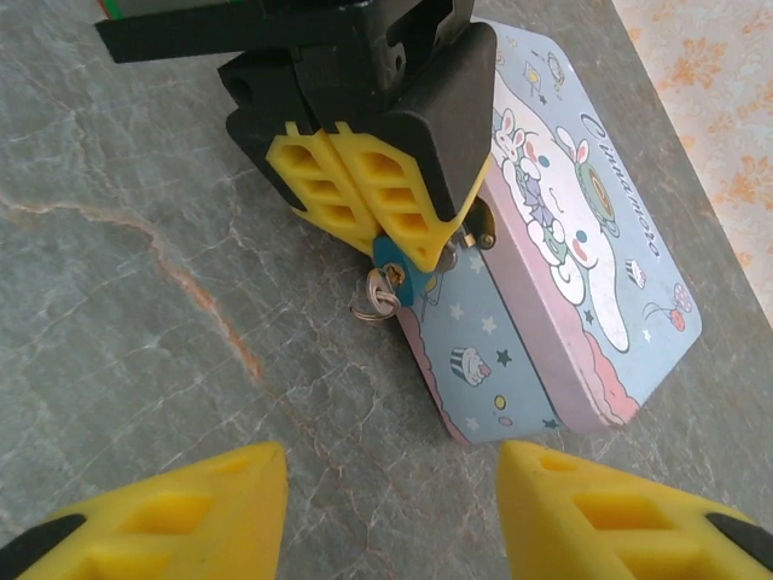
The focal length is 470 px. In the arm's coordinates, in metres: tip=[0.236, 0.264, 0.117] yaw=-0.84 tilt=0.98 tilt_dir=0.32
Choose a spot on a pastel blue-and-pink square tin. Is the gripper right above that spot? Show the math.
Pastel blue-and-pink square tin: at (580, 266)
Spot straight below the gripper: (249, 477)
Error right in the picture ≈ 0.097 m
Error up in the picture ≈ 0.075 m
Picture right, in the arm's axes = (cos(yaw), sin(yaw)) = (cos(-0.84), sin(-0.84)) = (0.667, -0.745)
Picture up, in the arm's axes = (-sin(yaw), cos(yaw)) = (0.745, 0.667)
Move = error right * picture right + error up * picture up = 0.097 * (0.667, -0.745) + 0.075 * (0.745, 0.667) = (0.121, -0.022) m
New position = tip + move = (0.236, 0.264) + (0.121, -0.022) = (0.357, 0.242) m
Length of the move = sqrt(0.121^2 + (-0.022)^2) = 0.123 m
Lined up (within 0.02 m)? 0.123 >= 0.02, so no
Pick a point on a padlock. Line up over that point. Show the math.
Padlock: at (394, 279)
Spot straight below the gripper: (249, 477)
Error right in the picture ≈ 0.020 m
Error up in the picture ≈ 0.056 m
Picture right, in the arm's axes = (cos(yaw), sin(yaw)) = (cos(-0.84), sin(-0.84)) = (0.667, -0.745)
Picture up, in the arm's axes = (-sin(yaw), cos(yaw)) = (0.745, 0.667)
Move = error right * picture right + error up * picture up = 0.020 * (0.667, -0.745) + 0.056 * (0.745, 0.667) = (0.055, 0.022) m
New position = tip + move = (0.236, 0.264) + (0.055, 0.022) = (0.291, 0.286) m
Length of the move = sqrt(0.055^2 + 0.022^2) = 0.059 m
Lined up to begin with (within 0.02 m)? 0.059 >= 0.02, so no
